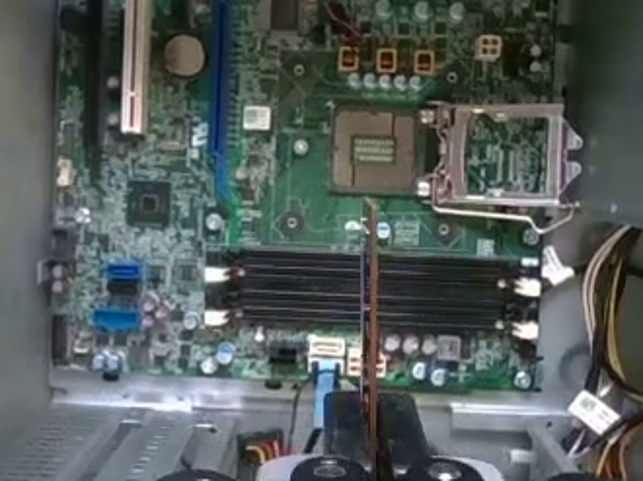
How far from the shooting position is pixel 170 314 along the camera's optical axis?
387 millimetres

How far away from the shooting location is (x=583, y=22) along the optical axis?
1.182 feet

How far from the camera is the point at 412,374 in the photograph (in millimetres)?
388

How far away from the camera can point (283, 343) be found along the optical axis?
38.6 cm

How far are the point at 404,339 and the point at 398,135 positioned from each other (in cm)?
10.0

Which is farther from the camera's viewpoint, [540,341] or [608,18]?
[540,341]

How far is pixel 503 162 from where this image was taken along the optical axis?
0.377 meters

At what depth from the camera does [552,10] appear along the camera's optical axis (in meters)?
0.369

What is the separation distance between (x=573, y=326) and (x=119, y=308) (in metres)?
0.230

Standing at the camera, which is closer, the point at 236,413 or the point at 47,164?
the point at 47,164

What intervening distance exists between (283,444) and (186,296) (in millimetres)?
89

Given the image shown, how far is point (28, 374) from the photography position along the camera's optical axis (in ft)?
1.199

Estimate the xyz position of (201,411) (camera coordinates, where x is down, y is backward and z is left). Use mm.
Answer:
(88, -400, 62)

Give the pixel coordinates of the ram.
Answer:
(371, 318)

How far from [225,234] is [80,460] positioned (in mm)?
123

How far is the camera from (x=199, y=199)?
0.381 m

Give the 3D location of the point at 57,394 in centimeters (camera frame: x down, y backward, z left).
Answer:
(7.9, -40.0, 13.7)

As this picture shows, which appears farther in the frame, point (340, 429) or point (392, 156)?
point (392, 156)
